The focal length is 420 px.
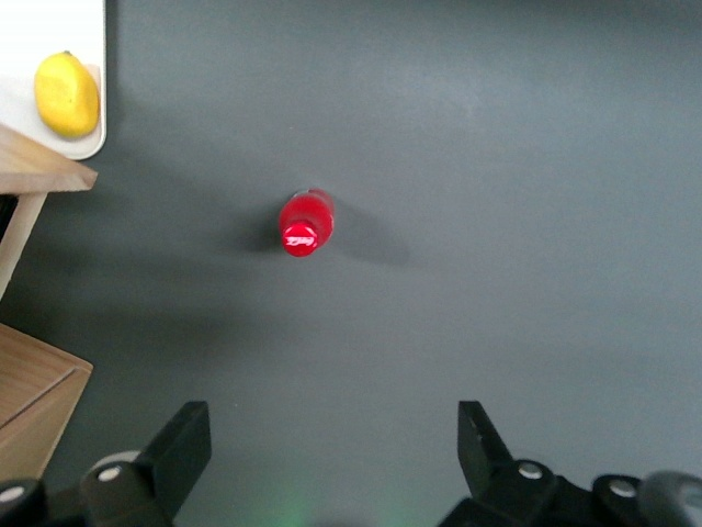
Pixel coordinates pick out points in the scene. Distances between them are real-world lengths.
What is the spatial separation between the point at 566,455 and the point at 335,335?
0.404 metres

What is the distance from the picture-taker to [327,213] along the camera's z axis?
16.07 inches

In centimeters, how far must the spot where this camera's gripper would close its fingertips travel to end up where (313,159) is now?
38.9

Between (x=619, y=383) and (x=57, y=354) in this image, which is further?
(x=619, y=383)

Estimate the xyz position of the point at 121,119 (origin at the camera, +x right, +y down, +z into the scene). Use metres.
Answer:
(-0.266, -0.164, 0.475)

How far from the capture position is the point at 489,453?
0.344 ft

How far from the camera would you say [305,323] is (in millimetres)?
551

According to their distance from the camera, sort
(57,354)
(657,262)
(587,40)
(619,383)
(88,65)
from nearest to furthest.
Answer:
(88,65), (587,40), (57,354), (657,262), (619,383)

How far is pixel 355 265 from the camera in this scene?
535 millimetres

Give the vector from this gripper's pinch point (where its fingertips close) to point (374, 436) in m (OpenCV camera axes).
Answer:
(0.036, 0.193, 0.447)

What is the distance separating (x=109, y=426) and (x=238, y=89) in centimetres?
47.7

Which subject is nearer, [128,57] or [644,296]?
[128,57]

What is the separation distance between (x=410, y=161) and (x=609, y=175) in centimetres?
25.4

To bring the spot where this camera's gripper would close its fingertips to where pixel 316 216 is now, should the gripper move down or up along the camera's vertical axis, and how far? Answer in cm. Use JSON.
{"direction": "up", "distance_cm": 9.5}

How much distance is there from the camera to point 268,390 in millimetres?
572

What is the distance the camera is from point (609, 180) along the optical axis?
52.9 cm

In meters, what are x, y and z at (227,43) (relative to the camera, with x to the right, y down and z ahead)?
(-0.142, -0.243, 0.462)

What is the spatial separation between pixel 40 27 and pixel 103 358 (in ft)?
1.271

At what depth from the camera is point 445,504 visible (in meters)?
0.643

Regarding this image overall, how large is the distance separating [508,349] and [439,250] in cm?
17.5

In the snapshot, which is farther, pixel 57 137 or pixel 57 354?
pixel 57 354

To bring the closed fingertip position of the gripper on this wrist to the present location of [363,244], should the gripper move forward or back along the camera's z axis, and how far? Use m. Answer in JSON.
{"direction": "forward", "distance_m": 0.374}

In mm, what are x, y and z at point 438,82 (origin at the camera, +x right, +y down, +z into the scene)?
(95, -209, 486)

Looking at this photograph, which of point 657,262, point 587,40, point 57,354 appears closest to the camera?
point 587,40

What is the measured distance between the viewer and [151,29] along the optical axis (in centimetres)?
45.4

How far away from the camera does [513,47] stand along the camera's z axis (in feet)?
1.579

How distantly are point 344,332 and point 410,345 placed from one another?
0.091 meters
